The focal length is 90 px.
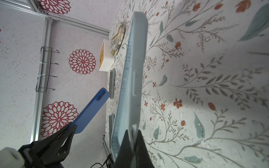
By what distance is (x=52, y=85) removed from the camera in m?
0.573

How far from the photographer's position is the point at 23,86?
0.516 meters

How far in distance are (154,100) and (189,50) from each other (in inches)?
4.43

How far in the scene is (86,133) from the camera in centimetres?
63.4

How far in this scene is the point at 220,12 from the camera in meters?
0.114

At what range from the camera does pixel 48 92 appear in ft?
1.838

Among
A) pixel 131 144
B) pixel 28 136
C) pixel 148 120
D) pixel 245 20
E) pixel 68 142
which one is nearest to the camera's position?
pixel 131 144

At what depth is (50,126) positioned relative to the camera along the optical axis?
55.3 centimetres

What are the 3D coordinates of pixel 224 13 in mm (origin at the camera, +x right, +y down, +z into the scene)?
(107, -75, 111)

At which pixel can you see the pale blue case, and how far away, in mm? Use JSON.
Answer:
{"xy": [133, 75], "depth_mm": 69}

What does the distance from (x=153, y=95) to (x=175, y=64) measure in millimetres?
80

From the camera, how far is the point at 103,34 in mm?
747

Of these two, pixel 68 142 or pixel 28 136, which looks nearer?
pixel 68 142

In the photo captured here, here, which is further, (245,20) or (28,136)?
(28,136)

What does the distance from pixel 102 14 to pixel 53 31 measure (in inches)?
13.08

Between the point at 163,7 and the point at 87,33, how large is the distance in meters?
0.667

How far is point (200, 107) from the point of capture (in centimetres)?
12.7

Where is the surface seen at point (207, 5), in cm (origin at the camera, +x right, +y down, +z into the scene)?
(10.0, -9.6, 12.6)
